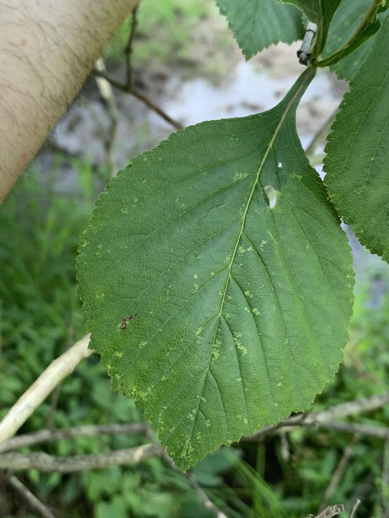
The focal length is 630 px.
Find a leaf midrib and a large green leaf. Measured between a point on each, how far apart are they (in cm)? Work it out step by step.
Leaf midrib: pixel (241, 232), depth ≈ 18.5 cm
Large green leaf: pixel (218, 279), depth ≈ 18.3 cm
Difference in the image plane ≈ 1.6 cm
Depth difference = 18.5 − 18.3 = 0.2 cm
Total distance = √(difference in the image plane² + depth difference²) = √(1.6² + 0.2²) = 1.6 cm
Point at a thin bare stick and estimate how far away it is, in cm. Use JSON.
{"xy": [111, 113], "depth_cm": 39.7}
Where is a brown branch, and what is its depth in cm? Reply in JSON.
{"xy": [140, 98], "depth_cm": 28.1}
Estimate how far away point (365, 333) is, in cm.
48.8
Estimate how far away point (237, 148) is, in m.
0.188
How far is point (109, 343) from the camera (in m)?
0.180
